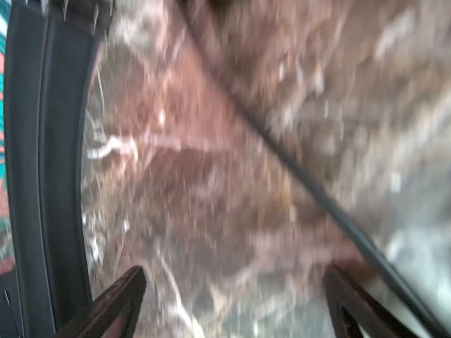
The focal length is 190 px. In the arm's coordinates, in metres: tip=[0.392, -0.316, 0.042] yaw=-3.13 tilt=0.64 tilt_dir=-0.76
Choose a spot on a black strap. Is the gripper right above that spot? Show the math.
Black strap: at (43, 149)
Going straight down, the gripper lands at: (251, 255)
Error right in the image ≈ -0.243 m
Error up in the image ≈ 0.067 m
Image right, in the arm's axes = (cos(yaw), sin(yaw)) = (cos(-3.13), sin(-3.13)) = (-1.000, -0.012)
Image up, in the arm's axes = (-sin(yaw), cos(yaw)) = (0.012, -1.000)
Move = error right × image right + error up × image up = -0.243 × (-1.000, -0.012) + 0.067 × (0.012, -1.000) = (0.244, -0.064) m
Goal = tip + move = (0.392, -0.316) + (0.244, -0.064) = (0.636, -0.380) m
Length of the move = √(0.244² + (-0.064)²) = 0.252 m
Lined up (within 0.02 m)? 0.252 ≥ 0.02, so no
